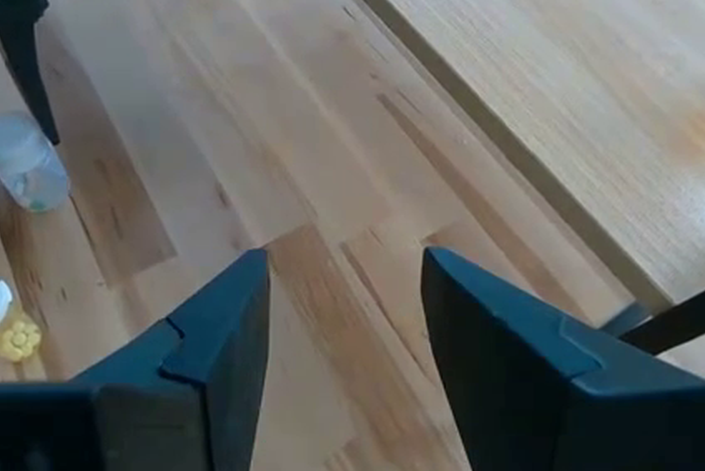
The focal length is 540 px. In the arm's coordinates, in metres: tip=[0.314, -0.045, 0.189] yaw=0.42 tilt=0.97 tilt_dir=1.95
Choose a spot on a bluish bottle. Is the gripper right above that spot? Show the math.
Bluish bottle: at (27, 163)
Spot straight below the gripper: (304, 436)
Gap right in the picture ≈ -0.151 m
Gap up in the picture ≈ 0.121 m
Picture right, in the arm's axes = (cos(yaw), sin(yaw)) = (cos(0.42), sin(0.42)) = (0.913, 0.408)
Picture up, in the arm's axes = (-sin(yaw), cos(yaw)) = (-0.408, 0.913)
Move = gap right × picture right + gap up × picture up = -0.151 × (0.913, 0.408) + 0.121 × (-0.408, 0.913) = (-0.187, 0.049) m
Target = tip + move = (0.314, -0.045) + (-0.187, 0.049) = (0.127, 0.004) m
Distance to move = √((-0.187)² + 0.049²) = 0.193 m
Lined up (within 0.02 m)? 0.193 ≥ 0.02, so no
